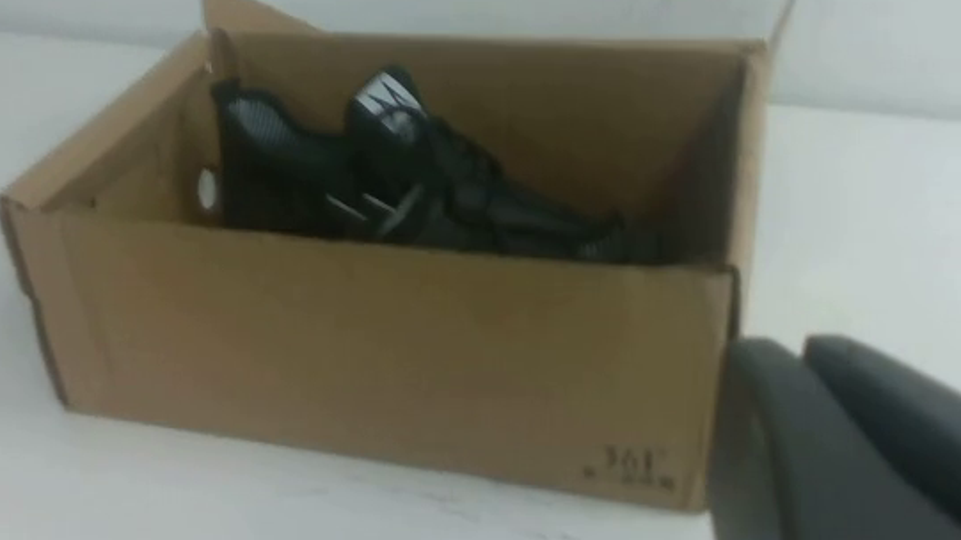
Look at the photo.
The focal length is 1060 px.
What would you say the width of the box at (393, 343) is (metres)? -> Approximately 0.320 metres.
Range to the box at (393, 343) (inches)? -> Approximately 17.7 inches.
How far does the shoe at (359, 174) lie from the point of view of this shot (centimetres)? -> Approximately 57.5 centimetres.
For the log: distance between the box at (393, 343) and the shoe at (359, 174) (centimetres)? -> Approximately 14.8 centimetres.
